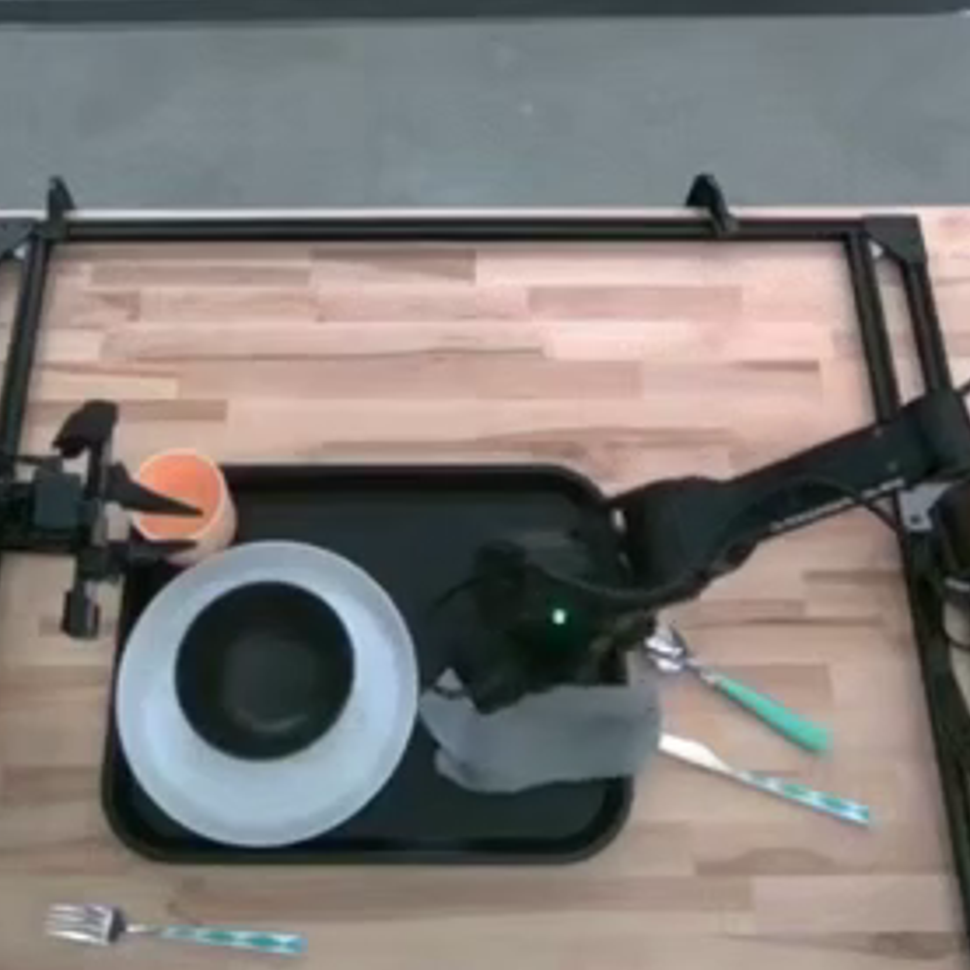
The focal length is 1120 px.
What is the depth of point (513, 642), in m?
0.867
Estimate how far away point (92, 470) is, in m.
0.905
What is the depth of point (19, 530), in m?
0.859
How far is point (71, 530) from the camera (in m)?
0.822
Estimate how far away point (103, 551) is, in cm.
87.4
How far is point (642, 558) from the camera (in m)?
0.750
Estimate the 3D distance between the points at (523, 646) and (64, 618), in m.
0.351
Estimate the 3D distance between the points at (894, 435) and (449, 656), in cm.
35.8
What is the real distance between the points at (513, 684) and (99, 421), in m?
0.383
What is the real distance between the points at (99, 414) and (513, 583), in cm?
36.4
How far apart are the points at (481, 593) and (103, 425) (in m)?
0.334
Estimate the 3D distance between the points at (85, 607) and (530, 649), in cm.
34.2
